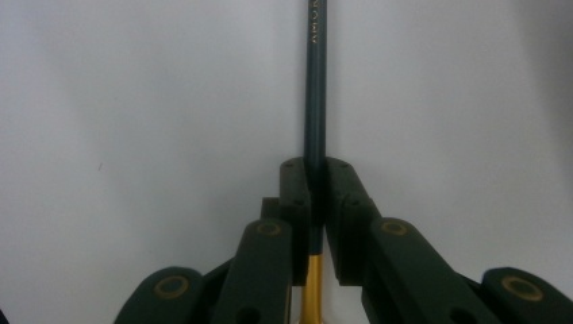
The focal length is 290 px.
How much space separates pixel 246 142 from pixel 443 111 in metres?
0.072

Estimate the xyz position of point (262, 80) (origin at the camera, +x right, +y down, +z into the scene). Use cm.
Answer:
(-0.8, -2.9, 10.3)

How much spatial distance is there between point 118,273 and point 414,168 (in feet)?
0.394

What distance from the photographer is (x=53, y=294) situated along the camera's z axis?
115 mm

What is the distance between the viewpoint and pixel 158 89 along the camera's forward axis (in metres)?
0.103

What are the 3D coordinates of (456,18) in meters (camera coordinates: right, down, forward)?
(0.059, -0.050, 0.100)

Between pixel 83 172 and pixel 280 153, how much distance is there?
0.240ft

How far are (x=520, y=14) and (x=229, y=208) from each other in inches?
4.85

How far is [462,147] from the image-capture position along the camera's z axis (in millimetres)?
107

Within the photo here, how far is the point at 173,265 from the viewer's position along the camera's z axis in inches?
4.44

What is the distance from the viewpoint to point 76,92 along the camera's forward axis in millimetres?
103

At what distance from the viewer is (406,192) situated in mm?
110

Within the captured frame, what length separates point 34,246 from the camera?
112 mm

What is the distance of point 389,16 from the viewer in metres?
0.100

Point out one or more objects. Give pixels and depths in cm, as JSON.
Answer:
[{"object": "thin brush", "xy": [314, 101], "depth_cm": 9.7}]
